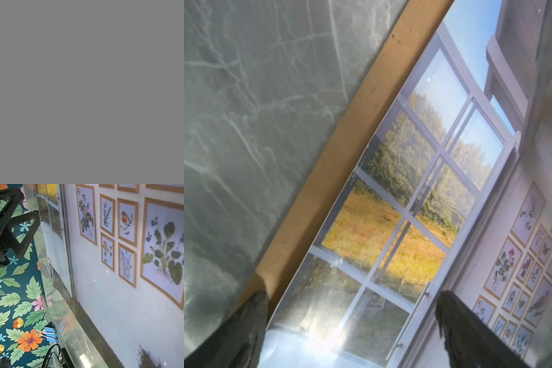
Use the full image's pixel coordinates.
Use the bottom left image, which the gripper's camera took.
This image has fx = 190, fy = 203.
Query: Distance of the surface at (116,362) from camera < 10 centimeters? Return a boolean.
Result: false
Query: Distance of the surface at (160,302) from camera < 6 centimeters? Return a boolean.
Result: false
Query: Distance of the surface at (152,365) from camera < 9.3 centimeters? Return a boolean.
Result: false
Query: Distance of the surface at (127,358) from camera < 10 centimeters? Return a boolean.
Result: false
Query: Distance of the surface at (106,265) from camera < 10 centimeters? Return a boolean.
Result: false
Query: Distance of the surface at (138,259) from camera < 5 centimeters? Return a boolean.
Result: false
